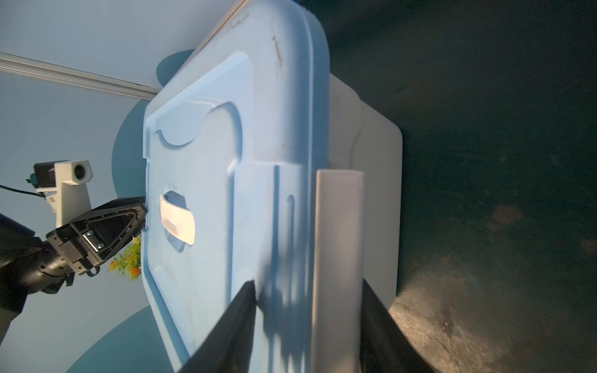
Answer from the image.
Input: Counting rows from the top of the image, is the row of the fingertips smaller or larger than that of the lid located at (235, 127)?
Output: Larger
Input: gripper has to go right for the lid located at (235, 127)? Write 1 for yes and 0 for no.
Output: 0
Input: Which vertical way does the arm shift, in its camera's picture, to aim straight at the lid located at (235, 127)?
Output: Up
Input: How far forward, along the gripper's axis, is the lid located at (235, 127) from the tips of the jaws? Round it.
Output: Approximately 5 cm
